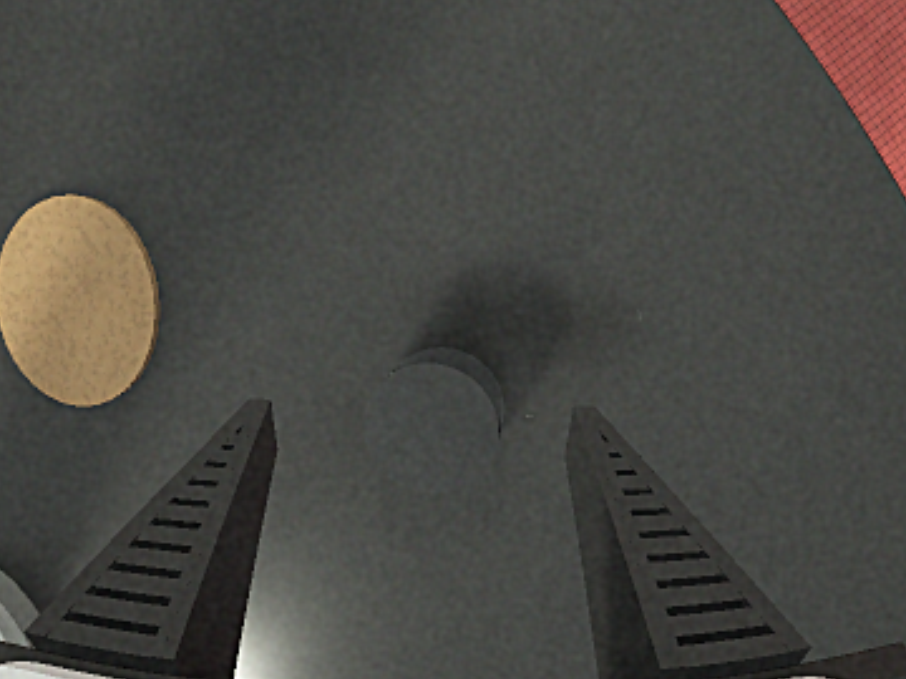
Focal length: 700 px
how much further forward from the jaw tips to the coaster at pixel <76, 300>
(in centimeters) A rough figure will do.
13 cm
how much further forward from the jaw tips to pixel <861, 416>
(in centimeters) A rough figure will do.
7 cm
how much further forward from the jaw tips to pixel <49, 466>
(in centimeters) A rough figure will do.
11 cm
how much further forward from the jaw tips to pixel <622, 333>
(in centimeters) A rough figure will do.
10 cm
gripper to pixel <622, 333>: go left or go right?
right
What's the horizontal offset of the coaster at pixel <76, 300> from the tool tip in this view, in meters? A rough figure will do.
left: 0.15 m
